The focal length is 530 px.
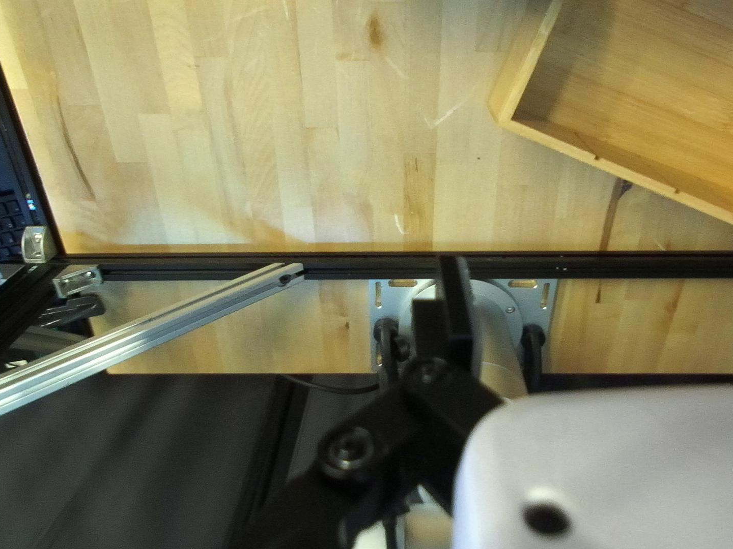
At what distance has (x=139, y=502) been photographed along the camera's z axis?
35.82 inches

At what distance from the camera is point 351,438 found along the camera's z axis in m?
0.105

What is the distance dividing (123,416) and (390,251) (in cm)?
77.1

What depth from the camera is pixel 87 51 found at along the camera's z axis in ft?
1.441

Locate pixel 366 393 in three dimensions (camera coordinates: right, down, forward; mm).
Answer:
(1, 137, 616)

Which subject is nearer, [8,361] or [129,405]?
[8,361]

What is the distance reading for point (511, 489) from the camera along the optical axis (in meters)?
0.076

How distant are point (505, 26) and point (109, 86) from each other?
326 mm

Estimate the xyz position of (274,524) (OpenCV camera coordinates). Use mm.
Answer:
(-15, 42, 92)

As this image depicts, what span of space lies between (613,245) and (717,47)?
185mm

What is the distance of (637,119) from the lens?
1.411 feet

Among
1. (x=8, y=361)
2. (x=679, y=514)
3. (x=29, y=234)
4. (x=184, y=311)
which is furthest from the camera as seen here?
(x=29, y=234)

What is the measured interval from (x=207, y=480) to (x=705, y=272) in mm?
832

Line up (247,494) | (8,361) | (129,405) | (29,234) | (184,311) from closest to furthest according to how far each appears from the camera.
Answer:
(184,311) < (8,361) < (29,234) < (247,494) < (129,405)

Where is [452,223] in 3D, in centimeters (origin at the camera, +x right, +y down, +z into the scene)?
(8.1, -4.8, 49.8)

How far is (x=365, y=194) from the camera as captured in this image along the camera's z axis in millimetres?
488

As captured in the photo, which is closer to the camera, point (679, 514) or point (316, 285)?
point (679, 514)

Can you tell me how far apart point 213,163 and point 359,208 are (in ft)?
0.444

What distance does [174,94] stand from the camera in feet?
1.484

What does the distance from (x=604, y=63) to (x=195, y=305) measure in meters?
0.385

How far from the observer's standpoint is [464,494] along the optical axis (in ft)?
0.264

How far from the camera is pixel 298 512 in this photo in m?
0.094

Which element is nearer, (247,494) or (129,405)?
(247,494)
